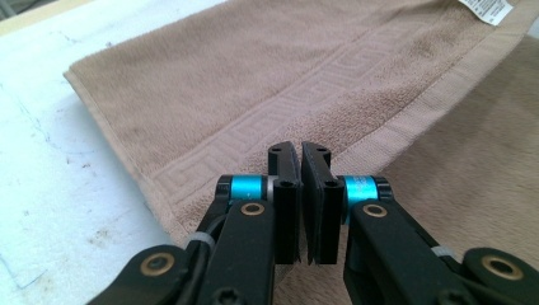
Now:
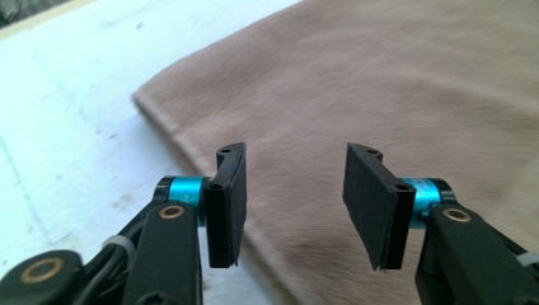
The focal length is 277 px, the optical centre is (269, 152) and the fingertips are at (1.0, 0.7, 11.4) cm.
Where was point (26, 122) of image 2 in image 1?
out of view
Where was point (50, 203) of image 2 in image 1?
[17, 242]
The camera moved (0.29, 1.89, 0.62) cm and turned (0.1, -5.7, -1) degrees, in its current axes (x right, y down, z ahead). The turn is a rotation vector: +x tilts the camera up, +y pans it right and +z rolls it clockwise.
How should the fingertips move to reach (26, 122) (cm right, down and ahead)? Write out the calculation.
Match in image 1: out of view, so can't triangulate
Depth by eye ≈ 20.7 cm
Right of the camera ≈ -18.4 cm
Down from the camera ≈ -2.3 cm
Offset = (right, down, depth) − fingertips = (-18.4, -2.3, 20.7) − (1.0, 0.7, 11.4) = (-19.4, -3.0, 9.3) cm
Would the fingertips close on that exact spot? no
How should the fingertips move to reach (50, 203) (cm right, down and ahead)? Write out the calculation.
Match in image 1: (17, 242)
Lens distortion: small
Without the rotation = (17, 242) rotated by (-0.1, 5.7, 1) degrees = (62, 232)
Parallax in y = 232 − 203 = 29 px
Pixels from centre = 232 − 152 = 80 px
Depth = (focal length × move down − pixels from centre × move ahead) ÷ parallax = (277 × 1.89 − 80 × 0.62) ÷ 29 = (523.53 − 49.6) ÷ 29 = 473.93 ÷ 29 = 16.3 cm
Right of the camera ≈ -13.1 cm
Down from the camera ≈ 3.1 cm
Offset = (right, down, depth) − fingertips = (-13.1, 3.1, 16.3) − (1.0, 0.7, 11.4) = (-14.1, 2.4, 4.9) cm
Would the fingertips close on that exact spot? no
